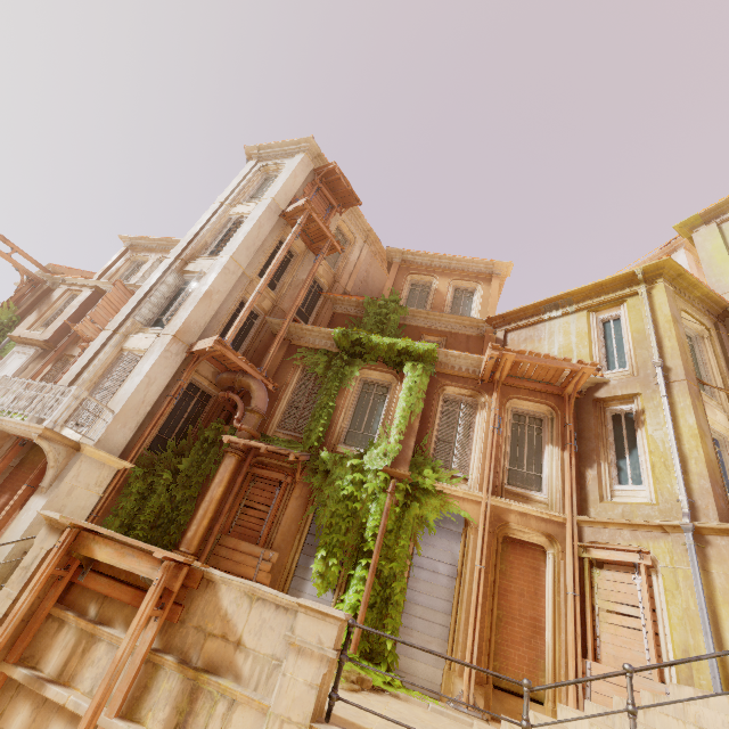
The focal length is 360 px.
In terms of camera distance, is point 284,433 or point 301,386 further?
point 301,386

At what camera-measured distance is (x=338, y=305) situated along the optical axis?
1802 centimetres

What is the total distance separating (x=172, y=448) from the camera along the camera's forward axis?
36.4ft

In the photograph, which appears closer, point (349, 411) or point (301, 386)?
point (349, 411)

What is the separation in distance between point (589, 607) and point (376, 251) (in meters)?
18.7

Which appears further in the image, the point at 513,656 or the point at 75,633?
the point at 513,656

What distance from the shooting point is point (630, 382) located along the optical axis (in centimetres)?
1102

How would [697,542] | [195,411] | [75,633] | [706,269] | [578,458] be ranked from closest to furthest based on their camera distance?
[75,633]
[697,542]
[578,458]
[195,411]
[706,269]

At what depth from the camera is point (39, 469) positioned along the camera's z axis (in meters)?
9.08

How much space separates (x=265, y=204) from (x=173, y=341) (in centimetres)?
741

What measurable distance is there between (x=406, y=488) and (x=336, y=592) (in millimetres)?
3207

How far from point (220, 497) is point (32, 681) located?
5.49 metres

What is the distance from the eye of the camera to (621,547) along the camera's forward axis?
28.4 feet

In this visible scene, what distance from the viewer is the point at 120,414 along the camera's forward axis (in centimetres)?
1008

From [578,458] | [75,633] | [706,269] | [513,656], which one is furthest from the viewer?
[706,269]

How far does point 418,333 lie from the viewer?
16.9 m

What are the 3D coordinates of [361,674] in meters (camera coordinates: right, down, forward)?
(-0.06, 6.14, 7.21)

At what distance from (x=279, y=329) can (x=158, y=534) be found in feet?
23.9

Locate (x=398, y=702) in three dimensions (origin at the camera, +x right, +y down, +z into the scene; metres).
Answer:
(0.64, 6.44, 6.95)

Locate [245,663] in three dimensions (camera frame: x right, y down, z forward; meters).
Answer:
(-1.48, 3.71, 4.53)

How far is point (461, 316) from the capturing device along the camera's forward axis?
16.5 m

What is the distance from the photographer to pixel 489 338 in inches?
633

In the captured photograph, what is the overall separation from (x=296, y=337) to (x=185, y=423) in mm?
4869
